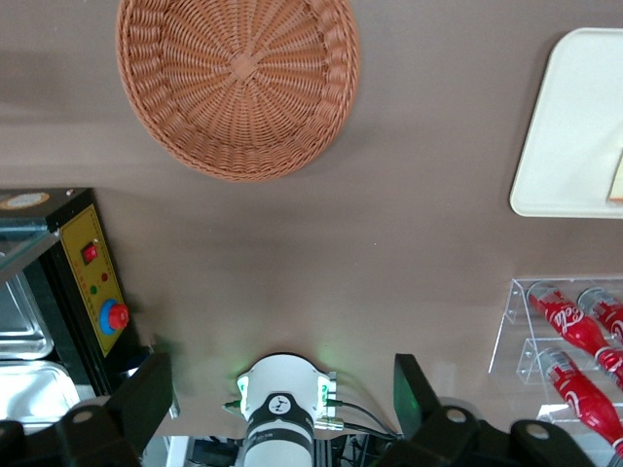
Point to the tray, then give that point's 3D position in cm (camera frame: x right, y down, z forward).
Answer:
[574, 127], at (38.0, -16.2, 54.7)

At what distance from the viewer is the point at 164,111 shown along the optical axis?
1.660 ft

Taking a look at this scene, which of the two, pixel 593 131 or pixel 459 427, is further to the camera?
pixel 593 131

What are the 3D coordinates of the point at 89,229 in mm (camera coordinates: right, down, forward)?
(-341, -15, 569)

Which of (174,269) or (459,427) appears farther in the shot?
(174,269)

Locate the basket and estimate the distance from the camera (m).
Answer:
[238, 82], 0.505 m

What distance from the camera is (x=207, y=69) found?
1.630ft

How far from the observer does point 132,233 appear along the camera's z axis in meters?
0.623

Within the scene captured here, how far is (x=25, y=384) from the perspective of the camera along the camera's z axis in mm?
644

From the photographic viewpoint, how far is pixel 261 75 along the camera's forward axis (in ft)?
1.645

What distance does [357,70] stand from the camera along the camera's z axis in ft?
1.520

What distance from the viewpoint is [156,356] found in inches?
5.61

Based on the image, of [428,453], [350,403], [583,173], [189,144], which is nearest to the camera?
[428,453]

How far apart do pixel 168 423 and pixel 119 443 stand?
89.1cm

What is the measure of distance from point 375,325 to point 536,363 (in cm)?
29.7

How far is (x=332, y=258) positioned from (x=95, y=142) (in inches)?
16.00

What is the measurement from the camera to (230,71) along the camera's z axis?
498 millimetres

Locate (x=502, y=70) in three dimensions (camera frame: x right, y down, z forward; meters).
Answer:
(0.258, -0.230, 0.512)

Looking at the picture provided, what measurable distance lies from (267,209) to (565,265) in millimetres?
529
